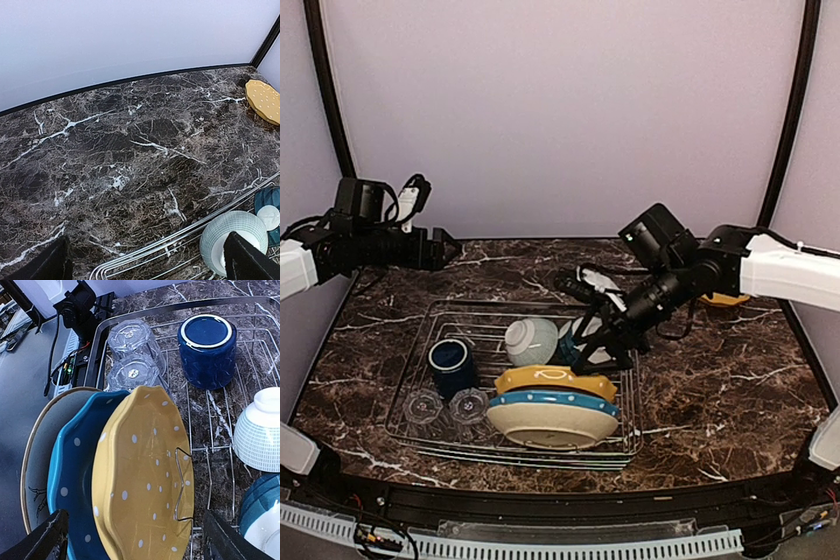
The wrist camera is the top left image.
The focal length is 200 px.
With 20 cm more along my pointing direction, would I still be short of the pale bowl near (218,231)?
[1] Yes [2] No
2
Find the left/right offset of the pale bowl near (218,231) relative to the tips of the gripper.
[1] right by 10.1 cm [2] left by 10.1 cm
1
